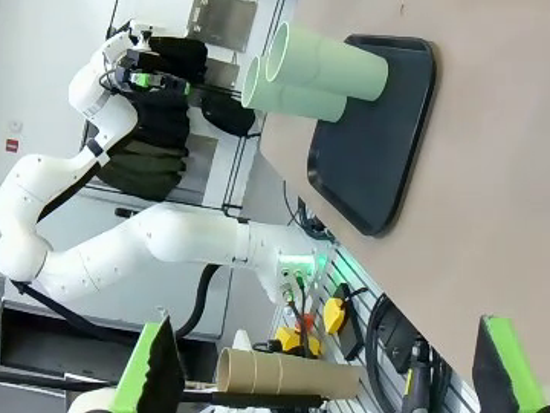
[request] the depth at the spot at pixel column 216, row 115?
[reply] 4.352 meters
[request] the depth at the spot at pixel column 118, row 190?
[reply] 4.438 meters
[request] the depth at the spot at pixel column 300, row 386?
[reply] 0.933 meters
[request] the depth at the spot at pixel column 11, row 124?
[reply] 4.348 meters
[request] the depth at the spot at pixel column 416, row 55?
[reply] 0.686 meters
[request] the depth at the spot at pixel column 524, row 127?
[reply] 0.474 meters
